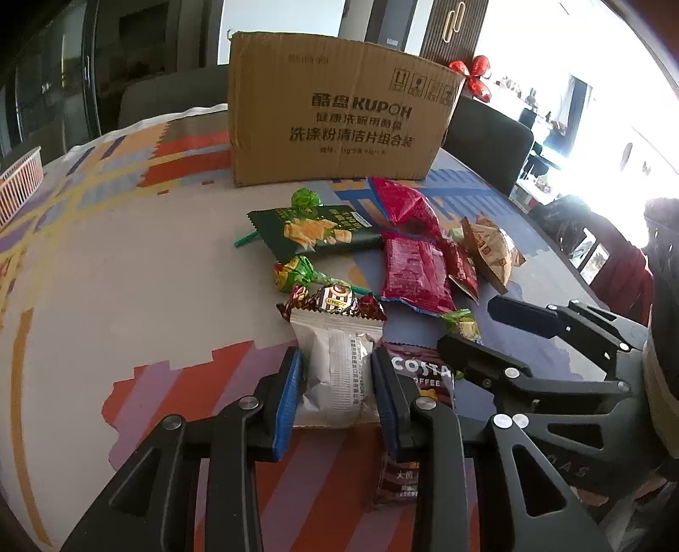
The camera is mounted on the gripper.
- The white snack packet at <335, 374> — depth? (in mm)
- 103 millimeters.
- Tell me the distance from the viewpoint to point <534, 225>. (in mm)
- 302 millimeters.
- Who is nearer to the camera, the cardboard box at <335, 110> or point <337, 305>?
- Point <337, 305>.
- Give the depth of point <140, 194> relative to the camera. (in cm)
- 20.5 centimeters.
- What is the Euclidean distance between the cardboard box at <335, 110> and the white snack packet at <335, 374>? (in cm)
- 21.1 centimeters.
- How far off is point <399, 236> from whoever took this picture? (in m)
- 0.192 meters.
